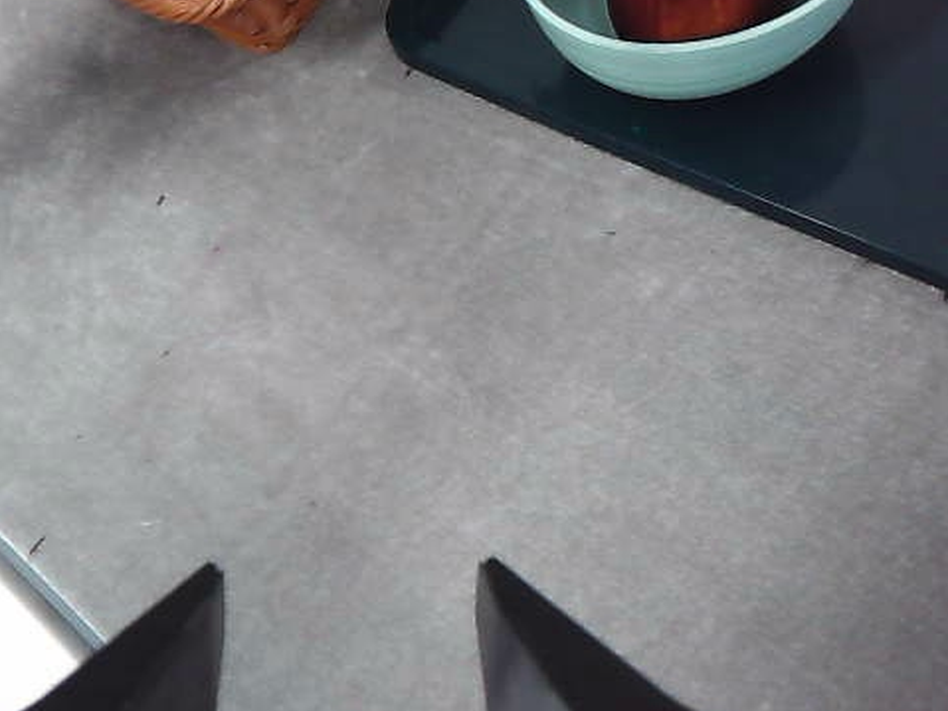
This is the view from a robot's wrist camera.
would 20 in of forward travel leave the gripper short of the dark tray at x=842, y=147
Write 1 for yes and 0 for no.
0
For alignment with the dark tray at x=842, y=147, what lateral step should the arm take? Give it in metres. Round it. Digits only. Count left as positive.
-0.16
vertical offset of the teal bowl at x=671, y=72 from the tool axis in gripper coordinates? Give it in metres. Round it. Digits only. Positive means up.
0.06
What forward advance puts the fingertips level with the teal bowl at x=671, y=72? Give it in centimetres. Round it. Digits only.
19
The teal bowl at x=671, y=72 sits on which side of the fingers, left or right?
right
